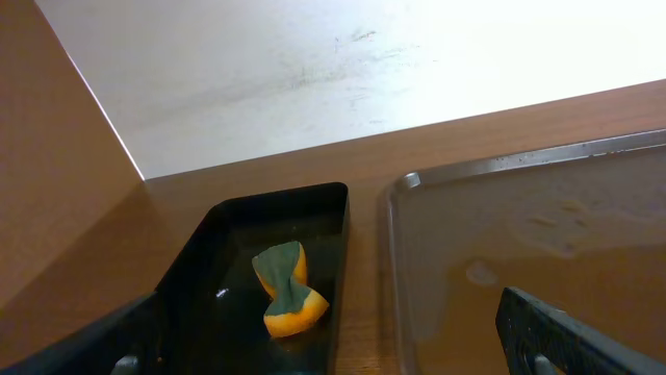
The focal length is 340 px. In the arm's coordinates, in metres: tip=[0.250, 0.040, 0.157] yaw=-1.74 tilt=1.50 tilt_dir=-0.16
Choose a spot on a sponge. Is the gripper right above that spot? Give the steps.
Sponge: pixel (297, 307)
Spot straight below the gripper: below the image
Offset right in the image: about -0.066 m
Offset up in the image: about 0.129 m
Image right, in the arm's axes = (cos(yaw), sin(yaw)) = (cos(-1.74), sin(-1.74)) = (-0.168, -0.986)
Image up, in the arm's axes = (-sin(yaw), cos(yaw)) = (0.986, -0.168)
Move = offset right * image right + offset up * image up = -0.066 * (-0.168, -0.986) + 0.129 * (0.986, -0.168) = (0.138, 0.043) m
New position = tip + move = (0.250, 0.040) + (0.138, 0.043) = (0.388, 0.083) m
Length of the move = sqrt(0.138^2 + 0.043^2) = 0.145 m
Lined up (within 0.02 m)? 0.145 >= 0.02, so no
